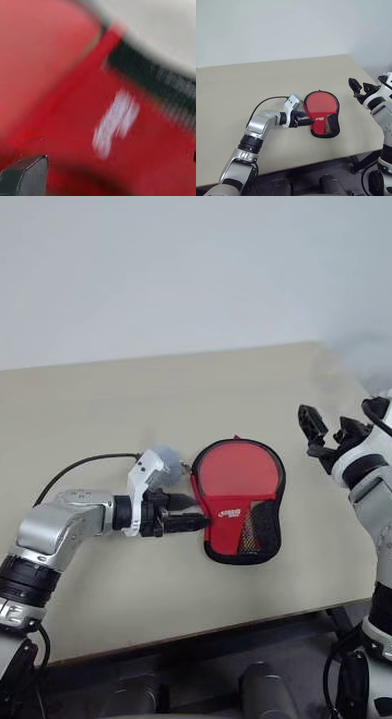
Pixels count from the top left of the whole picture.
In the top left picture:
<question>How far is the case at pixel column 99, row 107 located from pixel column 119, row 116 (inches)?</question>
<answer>Roughly 0.5 in</answer>
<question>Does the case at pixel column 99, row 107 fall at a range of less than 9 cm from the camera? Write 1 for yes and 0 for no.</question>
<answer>0</answer>
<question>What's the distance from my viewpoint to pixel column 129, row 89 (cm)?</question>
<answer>Roughly 19.5 cm</answer>
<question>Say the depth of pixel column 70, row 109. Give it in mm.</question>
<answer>Roughly 166 mm</answer>
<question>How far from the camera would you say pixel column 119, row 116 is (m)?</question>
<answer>Roughly 0.175 m</answer>
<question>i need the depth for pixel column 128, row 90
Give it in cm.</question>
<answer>Roughly 19.4 cm</answer>
